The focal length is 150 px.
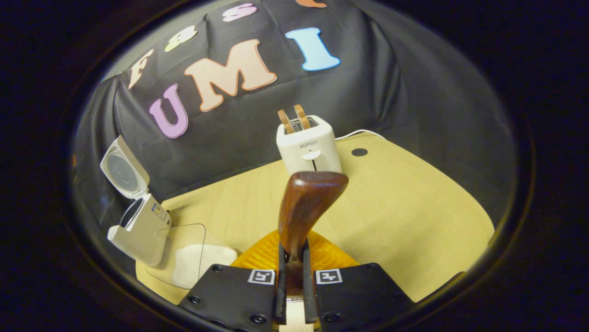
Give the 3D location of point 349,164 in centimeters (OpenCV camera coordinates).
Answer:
(16.7, -1.7, 42.7)

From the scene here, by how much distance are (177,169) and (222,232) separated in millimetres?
637

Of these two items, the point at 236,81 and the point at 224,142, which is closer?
the point at 236,81

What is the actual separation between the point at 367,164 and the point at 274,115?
0.438 metres

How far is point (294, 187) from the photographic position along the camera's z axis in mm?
73

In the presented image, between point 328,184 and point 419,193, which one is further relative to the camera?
point 419,193

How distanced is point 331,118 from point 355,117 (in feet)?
0.382

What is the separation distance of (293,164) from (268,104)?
40.5 cm

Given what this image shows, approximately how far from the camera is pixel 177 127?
0.555m

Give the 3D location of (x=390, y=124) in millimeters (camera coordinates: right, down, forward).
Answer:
(475, -252, 591)

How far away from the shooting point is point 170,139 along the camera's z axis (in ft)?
1.903

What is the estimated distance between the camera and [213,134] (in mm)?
611

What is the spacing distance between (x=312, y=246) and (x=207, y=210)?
0.474m

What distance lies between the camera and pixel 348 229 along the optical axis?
0.247 meters

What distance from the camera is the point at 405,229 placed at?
0.193m

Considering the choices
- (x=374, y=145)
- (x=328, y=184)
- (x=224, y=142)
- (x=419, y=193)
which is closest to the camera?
(x=328, y=184)

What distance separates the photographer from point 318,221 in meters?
0.289

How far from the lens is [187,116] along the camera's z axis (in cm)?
53.9

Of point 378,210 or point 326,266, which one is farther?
point 378,210

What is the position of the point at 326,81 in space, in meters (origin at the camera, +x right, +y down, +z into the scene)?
(0.133, -0.417, 0.512)

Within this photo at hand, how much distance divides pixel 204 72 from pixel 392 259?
2.998ft

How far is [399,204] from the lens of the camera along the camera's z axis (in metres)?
0.247

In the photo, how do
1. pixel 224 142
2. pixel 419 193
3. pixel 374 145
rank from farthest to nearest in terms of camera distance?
pixel 224 142 > pixel 374 145 > pixel 419 193
